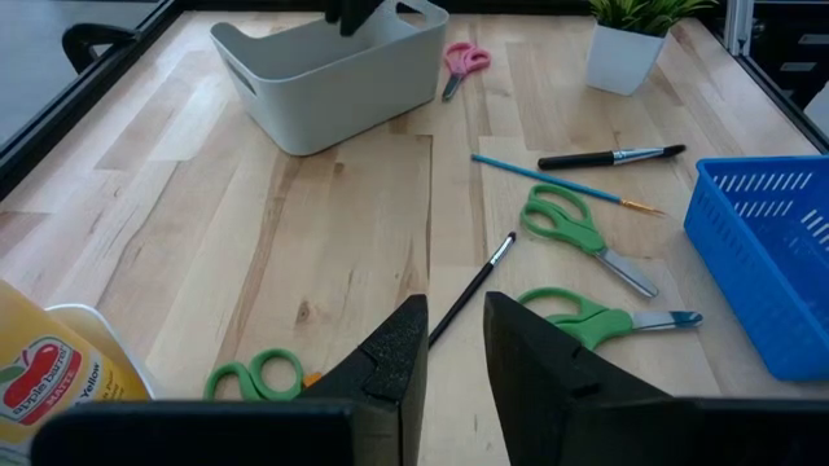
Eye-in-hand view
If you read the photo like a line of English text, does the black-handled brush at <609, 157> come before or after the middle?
after
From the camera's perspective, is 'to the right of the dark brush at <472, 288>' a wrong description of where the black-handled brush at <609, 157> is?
no
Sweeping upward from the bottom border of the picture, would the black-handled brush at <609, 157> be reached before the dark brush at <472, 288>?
no
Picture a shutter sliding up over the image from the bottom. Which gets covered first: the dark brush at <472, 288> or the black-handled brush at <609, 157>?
the dark brush
